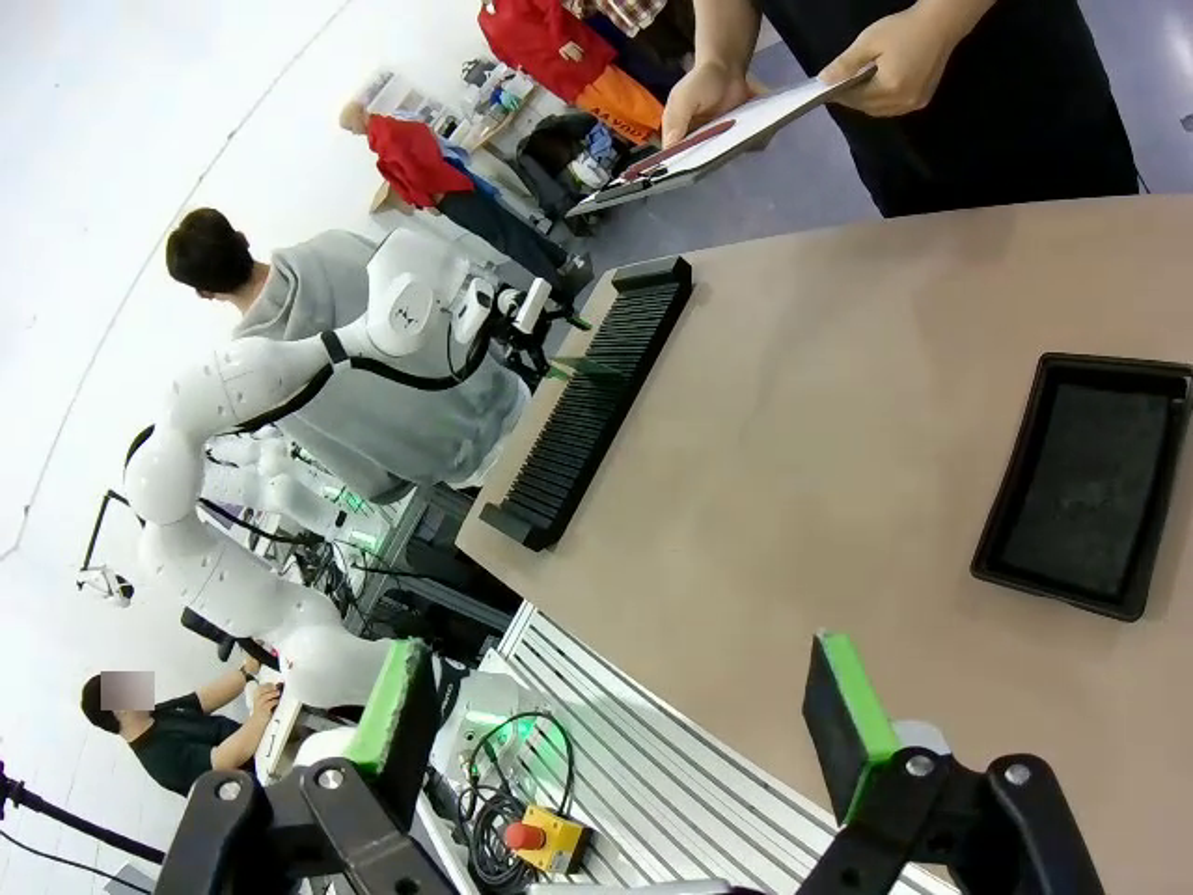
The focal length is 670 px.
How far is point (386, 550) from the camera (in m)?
1.940
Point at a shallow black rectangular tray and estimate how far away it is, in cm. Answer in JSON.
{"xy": [1074, 526], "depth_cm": 39.1}
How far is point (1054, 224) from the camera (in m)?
0.516
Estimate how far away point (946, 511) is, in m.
0.497
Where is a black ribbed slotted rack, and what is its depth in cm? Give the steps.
Position in the image: (535, 511)
Edge pixels: (513, 537), (672, 258)
Span in the image = sqrt((672 - 513)^2 + (537 - 258)^2) = 321 px
True span: about 47.9 cm
Depth = focal length * true span / span in the image = 670 * 47.9 / 321 = 100.0 cm
